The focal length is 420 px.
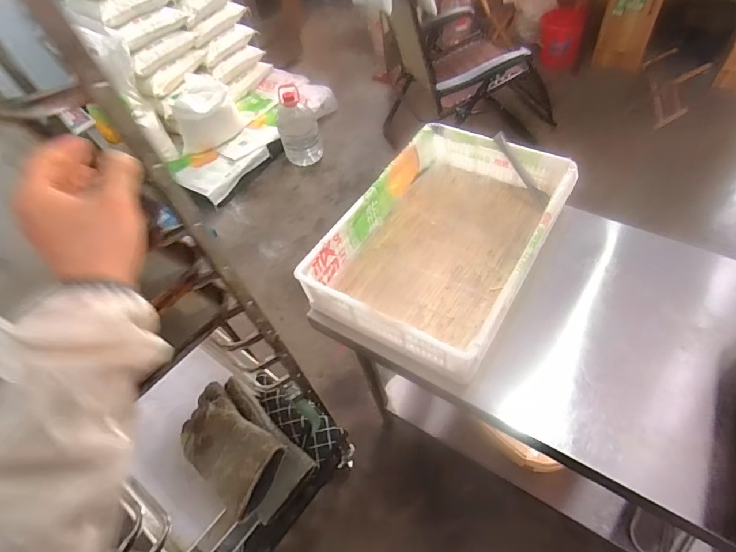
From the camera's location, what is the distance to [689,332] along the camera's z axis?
32.20 inches

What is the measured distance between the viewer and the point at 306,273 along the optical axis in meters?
0.91

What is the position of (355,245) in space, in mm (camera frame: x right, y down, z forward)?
(-26, -73, 1025)

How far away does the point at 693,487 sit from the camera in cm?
73.9

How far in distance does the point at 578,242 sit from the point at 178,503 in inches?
46.84

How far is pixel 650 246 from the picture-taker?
0.88 metres

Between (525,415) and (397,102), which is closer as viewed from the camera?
(525,415)

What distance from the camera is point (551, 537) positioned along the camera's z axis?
4.279ft

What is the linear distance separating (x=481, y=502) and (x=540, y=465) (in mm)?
492

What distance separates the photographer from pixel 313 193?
2459 mm

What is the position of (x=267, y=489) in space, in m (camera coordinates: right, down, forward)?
(-0.210, 0.457, 0.936)

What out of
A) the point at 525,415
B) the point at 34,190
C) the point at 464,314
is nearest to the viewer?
the point at 34,190

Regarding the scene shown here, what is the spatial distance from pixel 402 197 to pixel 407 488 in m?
1.02

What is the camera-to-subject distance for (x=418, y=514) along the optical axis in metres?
1.45

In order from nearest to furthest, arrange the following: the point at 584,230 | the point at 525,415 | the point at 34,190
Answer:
the point at 34,190 → the point at 584,230 → the point at 525,415

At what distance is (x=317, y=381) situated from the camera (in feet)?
6.28

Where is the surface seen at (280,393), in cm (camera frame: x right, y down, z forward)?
(-20.0, 27.7, 103.0)

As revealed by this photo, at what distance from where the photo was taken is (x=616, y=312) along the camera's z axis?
928 millimetres

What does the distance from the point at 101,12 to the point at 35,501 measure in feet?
8.64

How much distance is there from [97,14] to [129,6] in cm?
17.4

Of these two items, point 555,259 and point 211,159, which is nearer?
point 555,259

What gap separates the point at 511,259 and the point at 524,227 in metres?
0.11

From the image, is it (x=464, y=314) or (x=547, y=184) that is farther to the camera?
(x=547, y=184)
